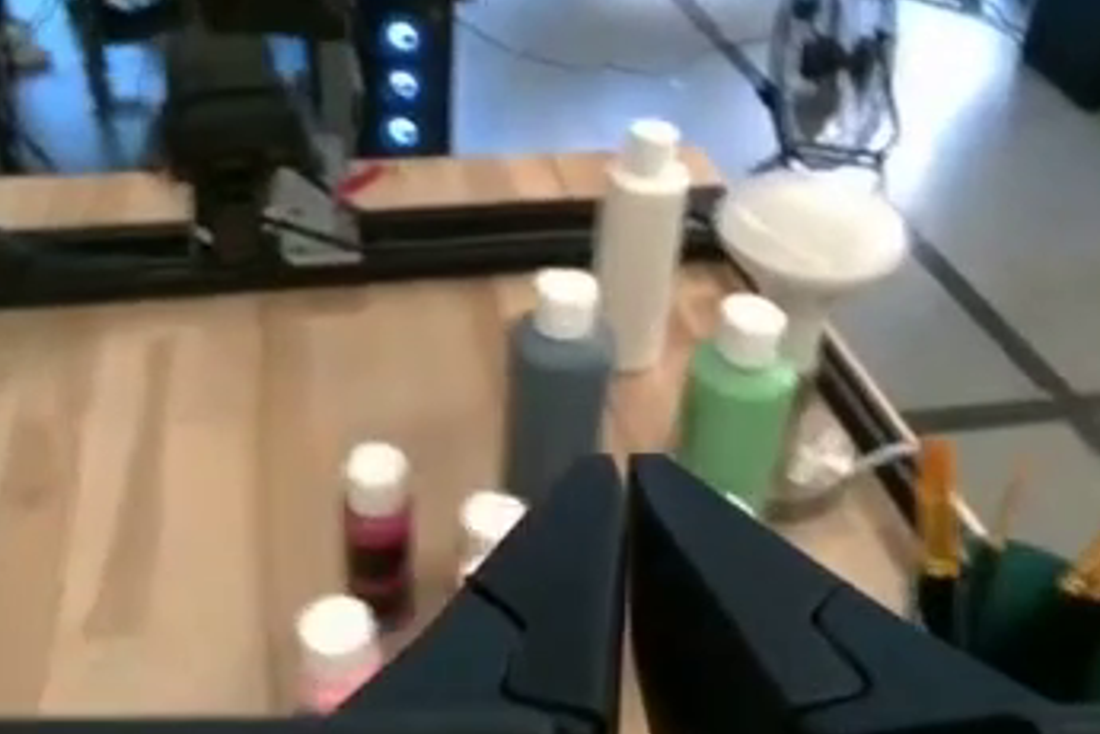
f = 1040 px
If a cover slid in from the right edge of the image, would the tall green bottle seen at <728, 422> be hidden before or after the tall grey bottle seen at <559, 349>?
before
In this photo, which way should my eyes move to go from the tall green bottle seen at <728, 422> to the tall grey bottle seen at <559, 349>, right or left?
left
